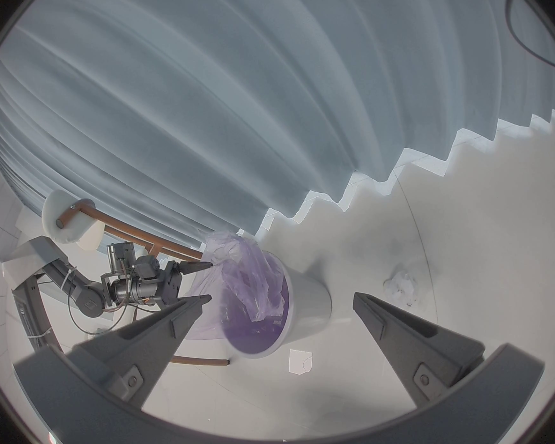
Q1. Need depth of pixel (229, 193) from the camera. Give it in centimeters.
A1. Maybe 62.1 cm.

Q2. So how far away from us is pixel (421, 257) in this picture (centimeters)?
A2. Close to 31.7 cm.

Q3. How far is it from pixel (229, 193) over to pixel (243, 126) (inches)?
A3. Best guess: 11.0 in.

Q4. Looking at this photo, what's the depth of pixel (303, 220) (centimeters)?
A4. It's roughly 62.4 cm from the lens.

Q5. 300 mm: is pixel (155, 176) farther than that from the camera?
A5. yes

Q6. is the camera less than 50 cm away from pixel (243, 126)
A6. yes

